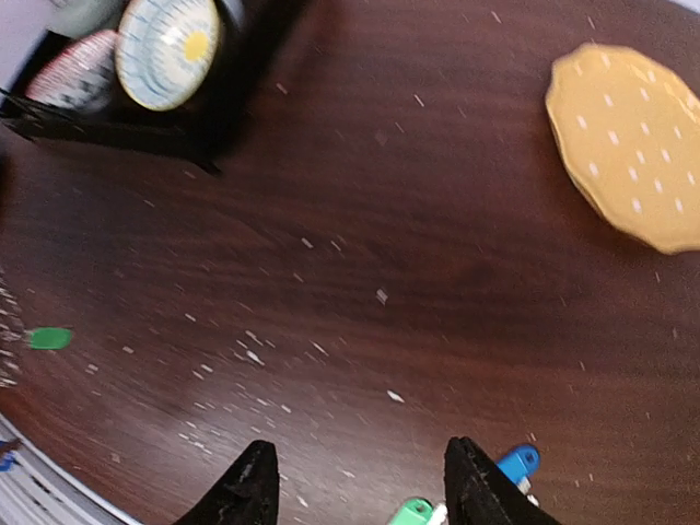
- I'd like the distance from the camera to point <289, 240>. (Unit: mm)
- 278 millimetres
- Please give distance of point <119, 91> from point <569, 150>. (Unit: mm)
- 422 millimetres
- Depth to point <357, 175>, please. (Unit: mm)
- 284 millimetres
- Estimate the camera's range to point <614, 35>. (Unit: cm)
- 29.1 centimetres
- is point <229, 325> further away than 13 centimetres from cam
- yes
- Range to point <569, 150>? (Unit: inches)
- 9.7 inches
